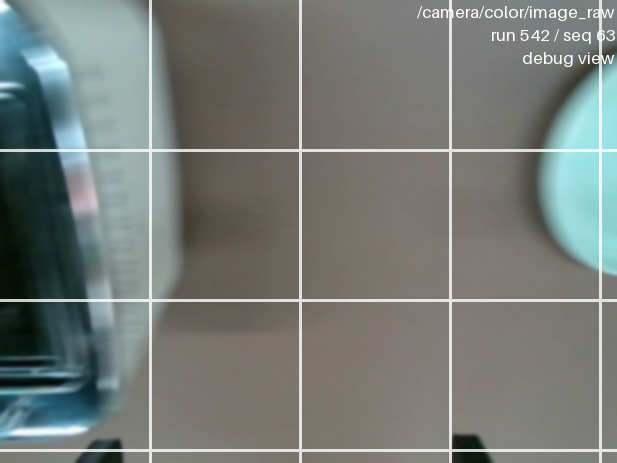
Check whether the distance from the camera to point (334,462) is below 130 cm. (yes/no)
Yes.
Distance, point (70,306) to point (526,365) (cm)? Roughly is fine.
41 cm.
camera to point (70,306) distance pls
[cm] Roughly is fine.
28 cm.
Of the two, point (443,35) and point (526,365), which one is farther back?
Point (526,365).
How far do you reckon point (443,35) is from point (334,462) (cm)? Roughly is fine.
42 cm.
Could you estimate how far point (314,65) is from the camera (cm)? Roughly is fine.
41 cm.
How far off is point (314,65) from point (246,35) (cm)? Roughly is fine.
5 cm.
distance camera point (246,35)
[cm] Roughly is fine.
40 cm.
